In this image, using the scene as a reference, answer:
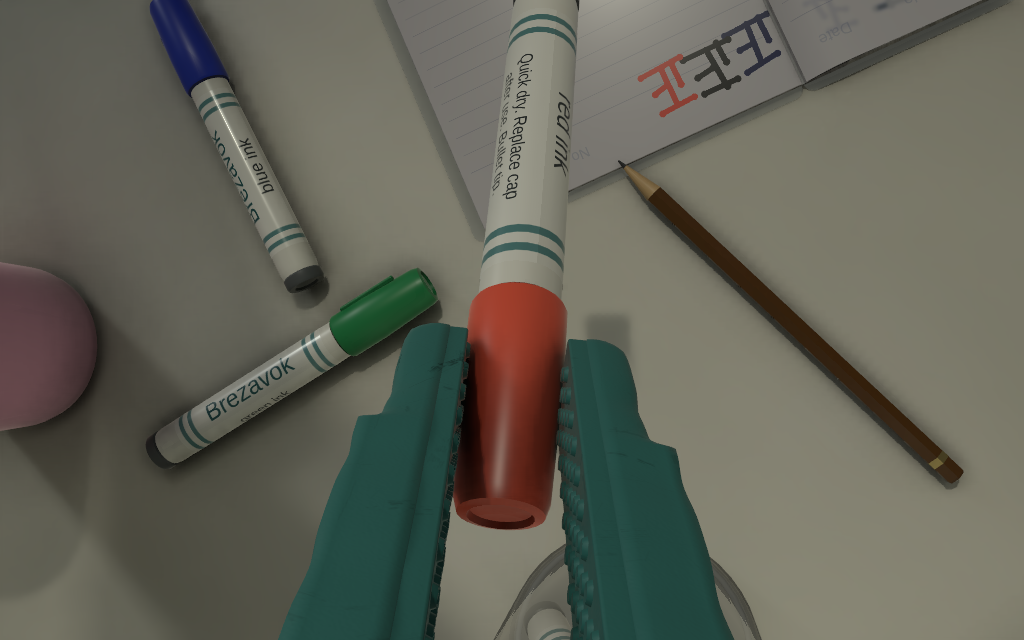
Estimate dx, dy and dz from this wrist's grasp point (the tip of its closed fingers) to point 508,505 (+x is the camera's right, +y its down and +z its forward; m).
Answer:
(-0.001, 0.021, -0.019)

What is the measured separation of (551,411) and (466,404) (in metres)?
0.01

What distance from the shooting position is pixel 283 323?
0.39 metres

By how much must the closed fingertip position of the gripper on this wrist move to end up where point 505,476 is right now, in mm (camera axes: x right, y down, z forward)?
(-1, 16, -19)

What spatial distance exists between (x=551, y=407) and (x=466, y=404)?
0.60 inches

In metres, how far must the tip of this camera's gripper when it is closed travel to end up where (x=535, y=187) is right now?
0.04

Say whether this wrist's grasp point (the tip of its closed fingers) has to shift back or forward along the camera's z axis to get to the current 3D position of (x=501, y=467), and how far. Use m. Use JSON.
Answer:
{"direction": "back", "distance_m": 0.019}

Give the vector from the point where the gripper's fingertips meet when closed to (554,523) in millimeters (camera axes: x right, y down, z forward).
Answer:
(17, 73, 197)

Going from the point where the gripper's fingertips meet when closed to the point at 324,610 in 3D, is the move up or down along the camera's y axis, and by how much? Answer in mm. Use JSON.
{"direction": "down", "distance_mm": 19}

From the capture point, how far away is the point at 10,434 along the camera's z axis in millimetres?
406

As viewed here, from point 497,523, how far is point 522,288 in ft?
0.14

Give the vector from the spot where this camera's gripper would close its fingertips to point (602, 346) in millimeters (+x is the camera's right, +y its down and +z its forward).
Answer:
(16, -5, -7)

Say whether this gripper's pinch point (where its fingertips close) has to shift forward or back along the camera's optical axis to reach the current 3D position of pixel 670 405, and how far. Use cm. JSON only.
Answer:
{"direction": "forward", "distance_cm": 19.1}

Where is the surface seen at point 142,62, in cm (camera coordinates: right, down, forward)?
(-16.6, -11.6, 40.0)

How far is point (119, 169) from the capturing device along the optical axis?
40.1cm

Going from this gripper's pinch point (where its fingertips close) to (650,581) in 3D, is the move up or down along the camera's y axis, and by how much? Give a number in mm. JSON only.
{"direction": "down", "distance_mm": 19}

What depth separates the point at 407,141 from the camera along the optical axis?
0.38 m

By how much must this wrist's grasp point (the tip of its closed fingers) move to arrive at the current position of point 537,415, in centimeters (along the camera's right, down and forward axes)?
(0.4, 0.7, -1.2)

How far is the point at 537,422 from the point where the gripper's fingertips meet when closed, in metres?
0.02

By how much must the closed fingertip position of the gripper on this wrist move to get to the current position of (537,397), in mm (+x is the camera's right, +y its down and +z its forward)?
(4, 4, -11)
